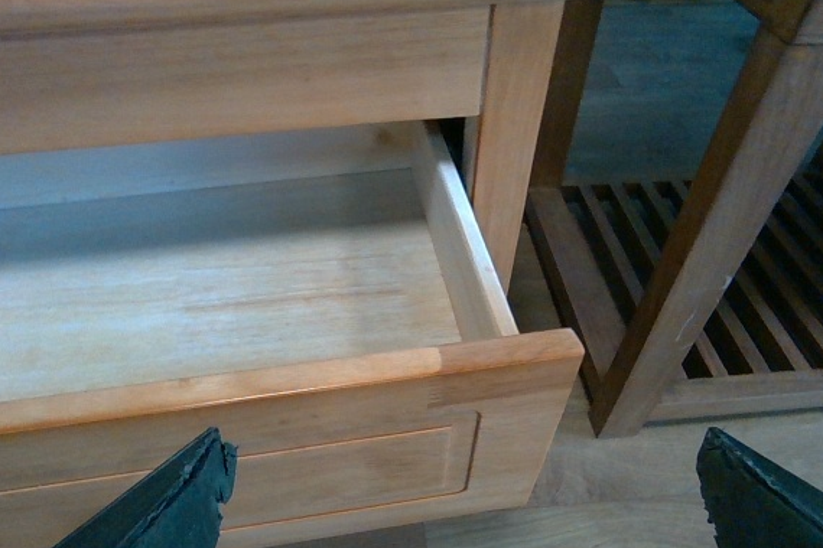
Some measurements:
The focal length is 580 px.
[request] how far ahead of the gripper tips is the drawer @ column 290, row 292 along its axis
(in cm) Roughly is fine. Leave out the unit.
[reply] 27
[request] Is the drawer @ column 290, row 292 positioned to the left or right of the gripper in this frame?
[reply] left
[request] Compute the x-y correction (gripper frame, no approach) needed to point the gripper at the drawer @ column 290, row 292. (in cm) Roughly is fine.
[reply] left: 9, down: 11
